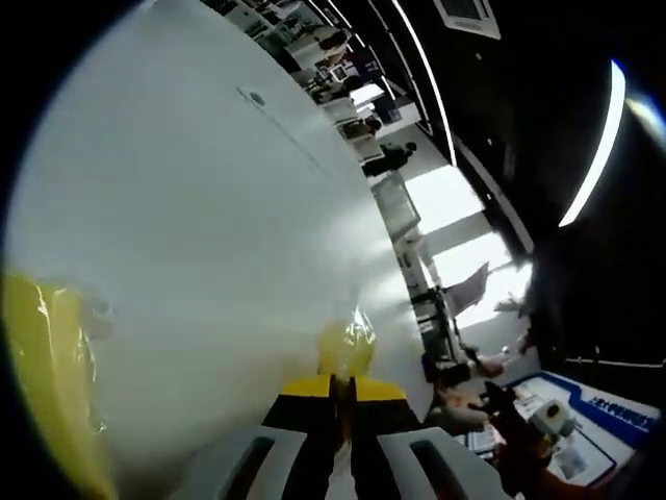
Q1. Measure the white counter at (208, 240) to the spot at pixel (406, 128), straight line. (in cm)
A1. 646.6 centimeters

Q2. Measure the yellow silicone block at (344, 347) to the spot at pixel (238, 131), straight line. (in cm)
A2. 24.9 centimeters

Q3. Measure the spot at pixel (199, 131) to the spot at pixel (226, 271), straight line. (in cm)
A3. 13.6 centimeters

